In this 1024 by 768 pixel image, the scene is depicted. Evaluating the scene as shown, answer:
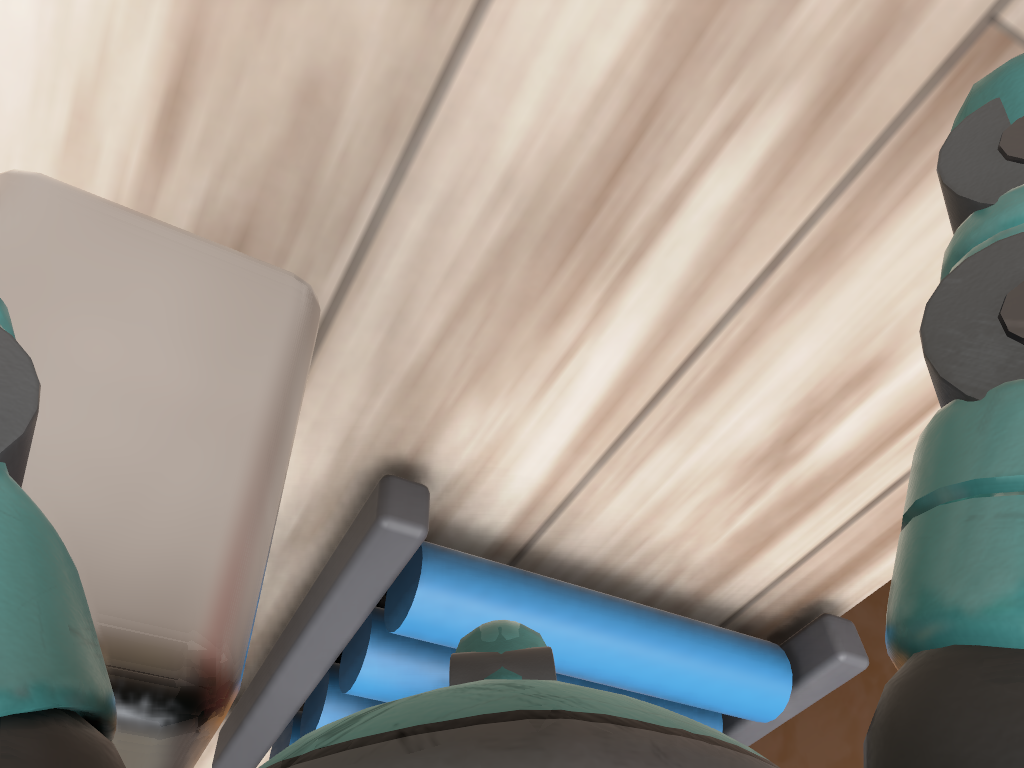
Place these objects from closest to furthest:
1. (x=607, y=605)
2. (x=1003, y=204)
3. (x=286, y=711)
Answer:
(x=1003, y=204)
(x=607, y=605)
(x=286, y=711)

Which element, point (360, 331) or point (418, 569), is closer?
point (360, 331)

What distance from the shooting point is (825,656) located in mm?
429

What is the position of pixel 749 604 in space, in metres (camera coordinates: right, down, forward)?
(0.134, 0.125, 0.454)

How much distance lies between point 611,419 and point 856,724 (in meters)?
0.402

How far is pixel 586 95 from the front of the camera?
10.13 inches

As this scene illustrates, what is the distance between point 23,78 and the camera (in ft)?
0.804

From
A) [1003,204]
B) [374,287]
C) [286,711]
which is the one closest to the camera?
[1003,204]

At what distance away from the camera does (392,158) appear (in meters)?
0.268

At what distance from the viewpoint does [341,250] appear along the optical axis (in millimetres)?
290

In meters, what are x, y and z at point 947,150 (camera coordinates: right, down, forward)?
(0.049, -0.027, 0.091)

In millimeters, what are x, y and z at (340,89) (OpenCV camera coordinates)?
(-54, -93, 252)

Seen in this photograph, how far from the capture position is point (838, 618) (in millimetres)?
441

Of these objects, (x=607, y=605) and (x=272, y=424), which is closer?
(x=272, y=424)

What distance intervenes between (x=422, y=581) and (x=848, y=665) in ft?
0.776

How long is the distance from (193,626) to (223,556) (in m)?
0.011

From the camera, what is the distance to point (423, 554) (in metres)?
0.365

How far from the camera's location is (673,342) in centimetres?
32.6

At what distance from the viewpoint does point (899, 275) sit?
0.310 meters

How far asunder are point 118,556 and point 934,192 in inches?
11.40

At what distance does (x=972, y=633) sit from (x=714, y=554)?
0.377m

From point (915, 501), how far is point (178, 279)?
0.371ft

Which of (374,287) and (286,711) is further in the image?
(286,711)
